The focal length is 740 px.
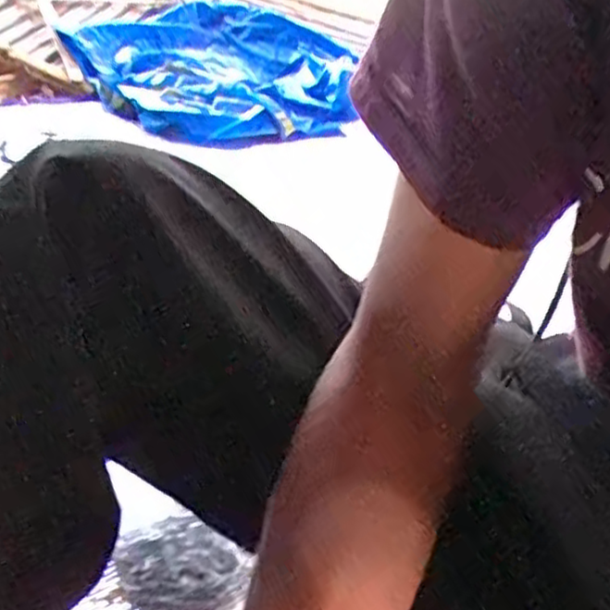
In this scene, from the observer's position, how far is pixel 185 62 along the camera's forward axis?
54.81 inches

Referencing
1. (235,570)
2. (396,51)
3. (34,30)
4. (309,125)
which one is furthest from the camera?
(34,30)

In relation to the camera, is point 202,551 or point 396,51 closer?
point 396,51

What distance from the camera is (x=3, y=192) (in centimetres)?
37.3

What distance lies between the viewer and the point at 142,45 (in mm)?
1417

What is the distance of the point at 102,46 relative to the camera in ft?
4.48

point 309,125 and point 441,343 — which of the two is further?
point 309,125

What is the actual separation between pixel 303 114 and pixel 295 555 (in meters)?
1.04

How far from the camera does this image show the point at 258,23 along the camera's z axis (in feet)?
4.98

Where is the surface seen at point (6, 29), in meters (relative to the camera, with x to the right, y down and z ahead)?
(-0.503, -0.464, 1.253)

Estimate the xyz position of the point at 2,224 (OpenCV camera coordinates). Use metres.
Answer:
(-0.153, -0.041, 0.373)

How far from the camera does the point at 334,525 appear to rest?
30.4 centimetres

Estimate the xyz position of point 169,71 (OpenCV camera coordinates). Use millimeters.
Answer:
(-250, -431, 1373)

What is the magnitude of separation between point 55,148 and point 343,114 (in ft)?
3.13

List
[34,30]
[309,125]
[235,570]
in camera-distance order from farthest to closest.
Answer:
[34,30], [309,125], [235,570]

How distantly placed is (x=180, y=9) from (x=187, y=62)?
236 mm

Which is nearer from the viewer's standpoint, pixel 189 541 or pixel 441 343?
pixel 441 343

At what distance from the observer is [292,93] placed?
1320 mm

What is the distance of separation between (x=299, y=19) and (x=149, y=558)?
4.258ft

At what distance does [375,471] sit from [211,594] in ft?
0.76

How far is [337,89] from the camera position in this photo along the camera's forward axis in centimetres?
130.7

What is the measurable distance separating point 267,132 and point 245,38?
1.051 feet

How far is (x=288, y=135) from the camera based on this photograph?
1.22m
